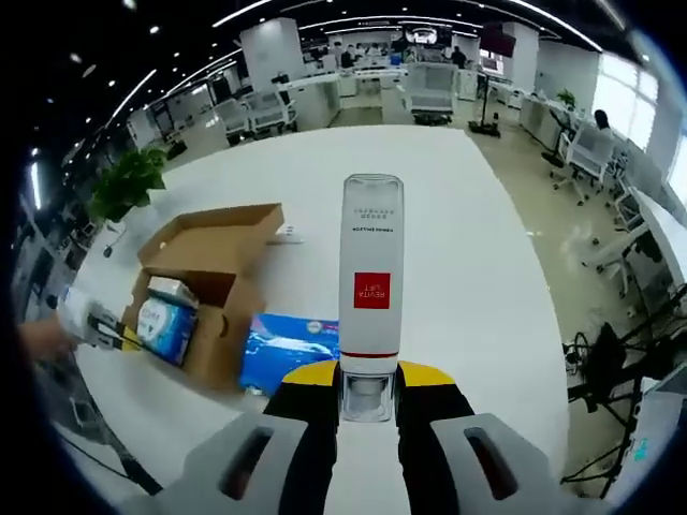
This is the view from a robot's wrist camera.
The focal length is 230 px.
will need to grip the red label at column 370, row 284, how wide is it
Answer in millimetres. 14 millimetres.
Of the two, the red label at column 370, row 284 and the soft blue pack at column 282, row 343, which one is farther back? The soft blue pack.
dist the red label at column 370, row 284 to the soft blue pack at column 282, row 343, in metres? 0.181 metres.
